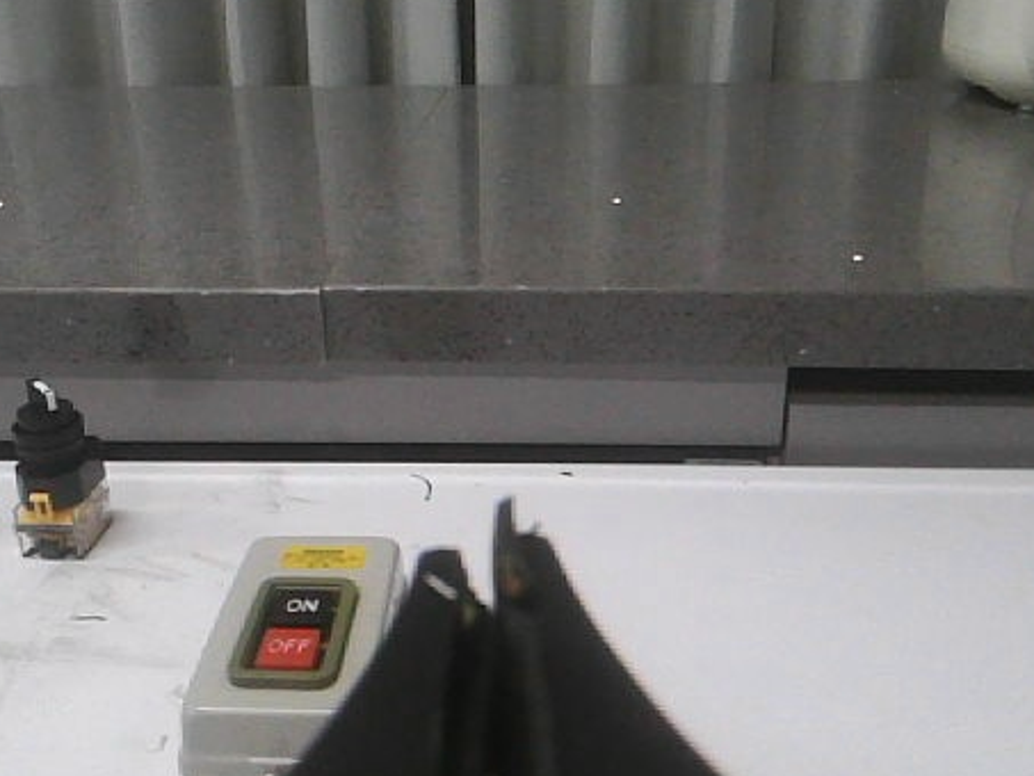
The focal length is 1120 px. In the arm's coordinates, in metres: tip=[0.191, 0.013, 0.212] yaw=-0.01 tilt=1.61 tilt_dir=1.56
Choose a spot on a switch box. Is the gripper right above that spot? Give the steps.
Switch box: at (293, 683)
Spot straight below the gripper: below the picture
Error right in the picture: about -0.065 m
Error up in the picture: about 0.179 m
Picture right, in the arm's axes = (cos(yaw), sin(yaw)) = (cos(-0.01), sin(-0.01)) = (1.000, -0.010)
Picture up, in the arm's axes = (-sin(yaw), cos(yaw)) = (0.010, 1.000)
Move = error right * picture right + error up * picture up = -0.065 * (1.000, -0.010) + 0.179 * (0.010, 1.000) = (-0.063, 0.180) m
New position = tip + move = (0.191, 0.013) + (-0.063, 0.180) = (0.128, 0.193) m
Distance to move = sqrt((-0.063)^2 + 0.180^2) = 0.191 m
Lined up (within 0.02 m)? 0.191 >= 0.02, so no
